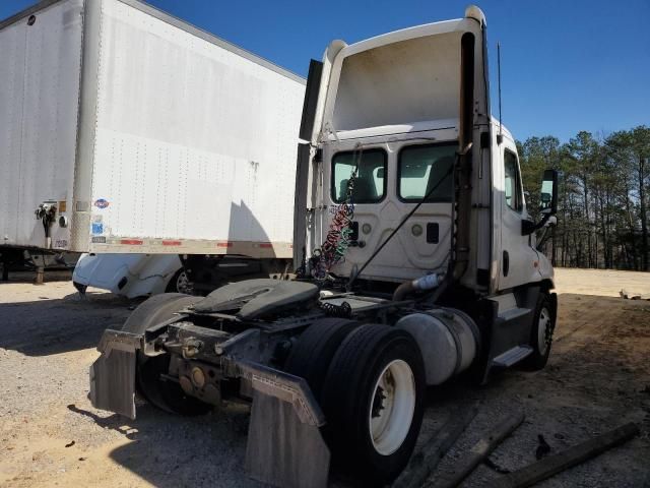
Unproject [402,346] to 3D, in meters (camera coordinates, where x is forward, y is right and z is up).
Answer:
(3.43, 0.52, -0.69)

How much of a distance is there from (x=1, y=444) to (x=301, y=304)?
243 centimetres

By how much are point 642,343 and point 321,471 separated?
7817mm

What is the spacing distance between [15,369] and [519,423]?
5.37 metres

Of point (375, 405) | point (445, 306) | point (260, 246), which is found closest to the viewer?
point (375, 405)

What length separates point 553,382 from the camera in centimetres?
594

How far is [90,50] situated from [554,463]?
6176 mm

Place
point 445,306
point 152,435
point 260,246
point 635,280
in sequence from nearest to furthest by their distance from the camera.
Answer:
point 152,435 < point 445,306 < point 260,246 < point 635,280

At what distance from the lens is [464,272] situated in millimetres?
5199

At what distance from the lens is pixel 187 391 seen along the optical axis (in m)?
3.64

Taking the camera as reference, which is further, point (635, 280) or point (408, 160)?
point (635, 280)

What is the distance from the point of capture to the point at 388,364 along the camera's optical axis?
326 cm

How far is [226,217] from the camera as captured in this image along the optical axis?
25.2 feet

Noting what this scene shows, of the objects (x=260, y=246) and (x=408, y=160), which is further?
(x=260, y=246)

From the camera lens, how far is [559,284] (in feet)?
64.7

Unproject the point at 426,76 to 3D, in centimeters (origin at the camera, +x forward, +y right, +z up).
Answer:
(588, 116, 192)

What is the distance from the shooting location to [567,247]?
161 ft

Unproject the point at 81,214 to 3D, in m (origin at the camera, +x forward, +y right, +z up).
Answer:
(5.87, -2.79, 0.34)

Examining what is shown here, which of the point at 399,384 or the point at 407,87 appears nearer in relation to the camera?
the point at 399,384

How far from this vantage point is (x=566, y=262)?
4862 centimetres

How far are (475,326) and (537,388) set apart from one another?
4.72 feet

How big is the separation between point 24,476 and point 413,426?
2.58 meters

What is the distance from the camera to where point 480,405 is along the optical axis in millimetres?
4973
